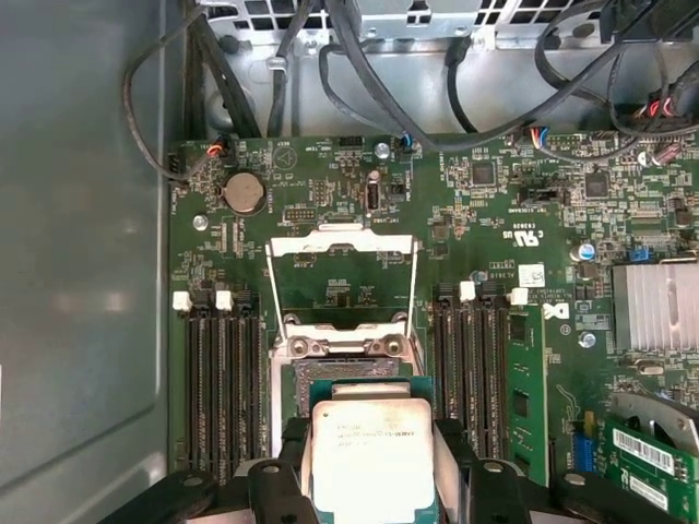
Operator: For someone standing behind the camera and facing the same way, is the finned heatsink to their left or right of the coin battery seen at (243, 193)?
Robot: Right.
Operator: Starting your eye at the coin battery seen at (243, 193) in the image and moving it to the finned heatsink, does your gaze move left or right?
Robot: Right.
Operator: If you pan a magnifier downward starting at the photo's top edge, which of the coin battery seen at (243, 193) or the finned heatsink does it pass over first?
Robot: The coin battery.
